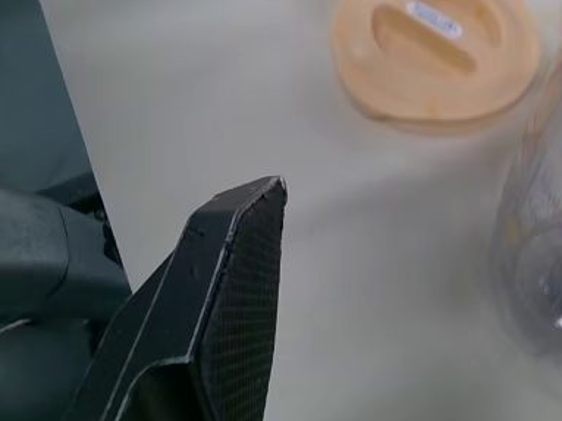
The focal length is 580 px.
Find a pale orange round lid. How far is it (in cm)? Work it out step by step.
Pixel: (435, 40)
Edge pixels: (332, 43), (539, 43)
Span in pixels = 539 - 332 = 207 px
Actual span ≈ 12.4 cm
Distance from the camera = focal length × actual span / span in pixels = 580 × 12.4 / 207 = 34.7 cm
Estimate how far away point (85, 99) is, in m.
0.331
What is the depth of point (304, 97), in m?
0.341
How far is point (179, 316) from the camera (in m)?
0.062
